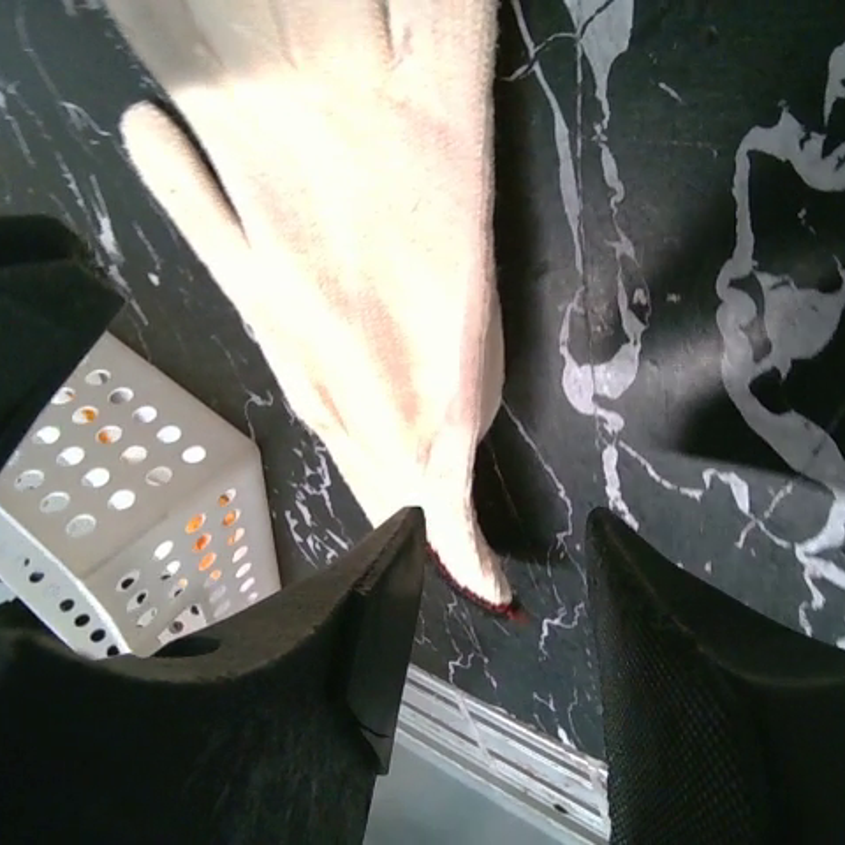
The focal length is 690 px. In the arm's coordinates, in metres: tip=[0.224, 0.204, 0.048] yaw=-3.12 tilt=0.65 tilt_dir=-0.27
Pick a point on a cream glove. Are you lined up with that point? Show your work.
Cream glove: pixel (337, 115)
Going straight down, the gripper lands at: (585, 442)
Offset right in the picture ≈ -0.061 m
Offset up in the picture ≈ 0.068 m
Picture right, in the arm's axes = (cos(yaw), sin(yaw)) = (cos(-3.12), sin(-3.12)) = (-1.000, -0.022)
Picture up, in the arm's axes = (-sin(yaw), cos(yaw)) = (0.022, -1.000)
Move = offset right * picture right + offset up * picture up = -0.061 * (-1.000, -0.022) + 0.068 * (0.022, -1.000) = (0.062, -0.067) m
New position = tip + move = (0.224, 0.204) + (0.062, -0.067) = (0.286, 0.137) m
Length of the move = sqrt(0.062^2 + (-0.067)^2) = 0.091 m
Lined up (within 0.02 m)? 0.091 >= 0.02, so no
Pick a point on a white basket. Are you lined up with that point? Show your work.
White basket: pixel (122, 520)
Going straight down, the gripper lands at: (585, 442)
Offset right in the picture ≈ -0.151 m
Offset up in the picture ≈ -0.073 m
Picture right, in the arm's axes = (cos(yaw), sin(yaw)) = (cos(-3.12), sin(-3.12)) = (-1.000, -0.022)
Picture up, in the arm's axes = (-sin(yaw), cos(yaw)) = (0.022, -1.000)
Move = offset right * picture right + offset up * picture up = -0.151 * (-1.000, -0.022) + (-0.073) * (0.022, -1.000) = (0.149, 0.076) m
New position = tip + move = (0.224, 0.204) + (0.149, 0.076) = (0.373, 0.280) m
Length of the move = sqrt(0.149^2 + 0.076^2) = 0.167 m
Lined up (within 0.02 m)? 0.167 >= 0.02, so no
